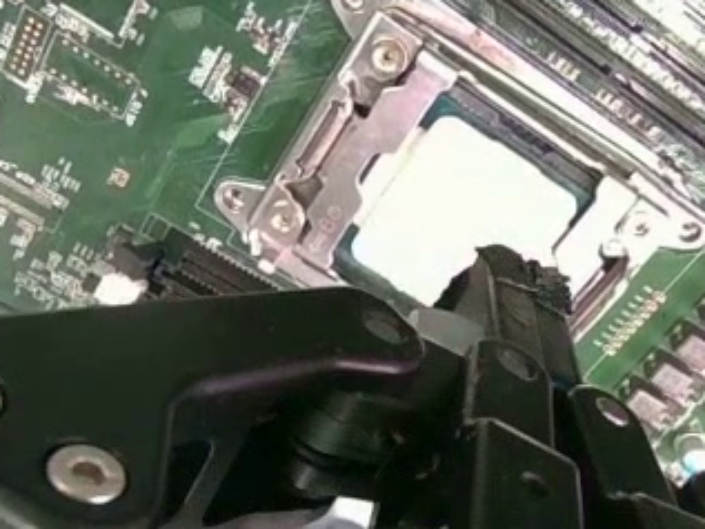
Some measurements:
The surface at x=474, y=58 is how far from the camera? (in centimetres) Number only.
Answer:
18.6
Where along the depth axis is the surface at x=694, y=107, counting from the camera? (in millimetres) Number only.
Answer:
191
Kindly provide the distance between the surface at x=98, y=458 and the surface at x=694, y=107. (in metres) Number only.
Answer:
0.160
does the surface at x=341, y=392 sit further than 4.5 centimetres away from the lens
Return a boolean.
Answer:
true
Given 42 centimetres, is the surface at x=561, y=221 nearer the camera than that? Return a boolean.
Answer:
true
